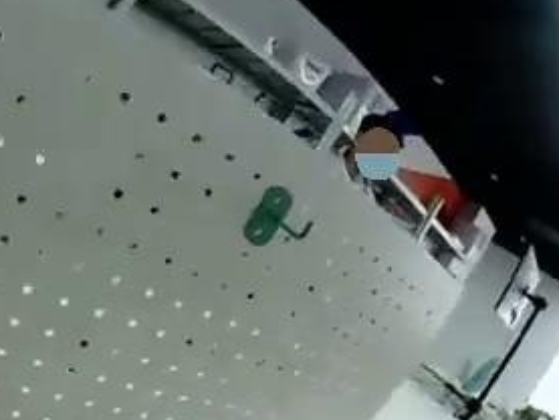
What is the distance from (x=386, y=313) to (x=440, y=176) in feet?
14.288

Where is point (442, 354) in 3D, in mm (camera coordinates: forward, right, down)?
(4642, 2009, 1604)

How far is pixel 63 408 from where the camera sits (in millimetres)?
261

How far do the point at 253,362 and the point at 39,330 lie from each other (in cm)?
18.0

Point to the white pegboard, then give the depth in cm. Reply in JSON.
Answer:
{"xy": [17, 198], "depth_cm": 20.7}

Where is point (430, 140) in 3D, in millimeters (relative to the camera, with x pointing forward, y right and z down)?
(4154, 1550, -748)

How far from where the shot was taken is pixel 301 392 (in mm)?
396

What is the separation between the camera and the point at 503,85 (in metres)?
2.840

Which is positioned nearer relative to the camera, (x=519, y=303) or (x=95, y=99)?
(x=95, y=99)

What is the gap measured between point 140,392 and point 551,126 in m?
3.568

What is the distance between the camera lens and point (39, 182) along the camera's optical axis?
21.2 cm

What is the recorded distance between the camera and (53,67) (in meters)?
0.197

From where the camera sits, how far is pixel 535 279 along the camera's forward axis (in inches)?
77.96

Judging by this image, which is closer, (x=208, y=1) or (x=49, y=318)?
(x=49, y=318)

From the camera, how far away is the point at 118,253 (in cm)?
25.1

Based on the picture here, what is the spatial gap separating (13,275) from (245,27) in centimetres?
295.2

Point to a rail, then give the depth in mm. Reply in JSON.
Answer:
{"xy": [218, 27], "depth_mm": 2250}

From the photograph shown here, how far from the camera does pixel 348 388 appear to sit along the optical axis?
43.7 cm

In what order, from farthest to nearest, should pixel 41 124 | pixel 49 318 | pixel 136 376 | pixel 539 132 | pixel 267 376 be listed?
pixel 539 132, pixel 267 376, pixel 136 376, pixel 49 318, pixel 41 124
